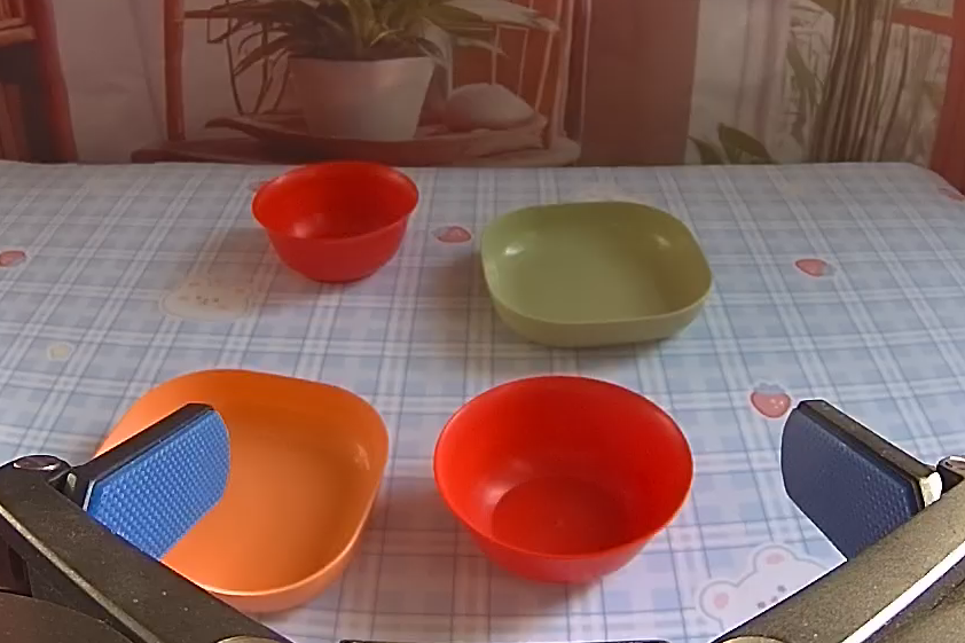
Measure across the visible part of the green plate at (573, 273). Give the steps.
Physical span ≈ 15.1 cm
Edge pixels: (486, 281), (707, 265)
Span in the image = √((707 - 486)² + (281 - 265)²) = 222 px
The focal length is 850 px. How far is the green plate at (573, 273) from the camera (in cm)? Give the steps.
Distance = focal length · physical span / span in the image = 850 · 15.1 / 222 = 57.8 cm
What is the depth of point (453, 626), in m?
0.348
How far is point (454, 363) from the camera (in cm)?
52.1
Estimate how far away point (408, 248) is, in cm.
64.1
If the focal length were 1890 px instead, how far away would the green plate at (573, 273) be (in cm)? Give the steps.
Distance = focal length · physical span / span in the image = 1890 · 15.1 / 222 = 128.6 cm
